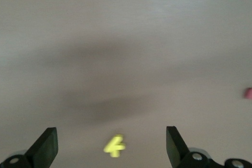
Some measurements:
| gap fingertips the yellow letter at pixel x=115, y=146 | 14.6 centimeters |
